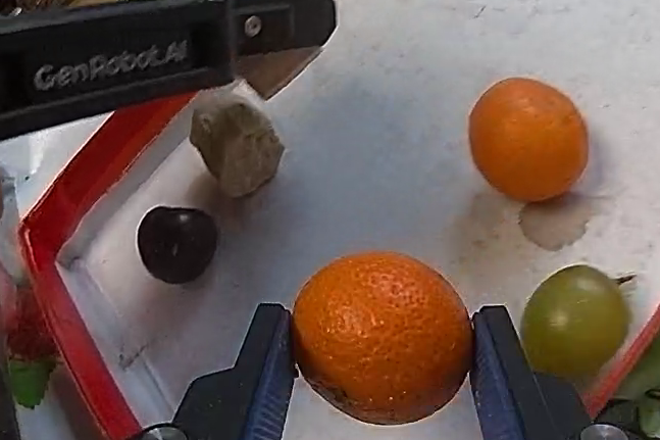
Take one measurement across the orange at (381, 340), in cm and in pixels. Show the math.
Real span ~ 3.3 cm
Edges: (377, 251), (386, 423)
Span in pixels = sqrt((386 - 377)**2 + (423 - 251)**2) = 172 px
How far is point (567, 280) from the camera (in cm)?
14.3
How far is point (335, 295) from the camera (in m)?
0.115
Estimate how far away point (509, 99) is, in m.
0.170
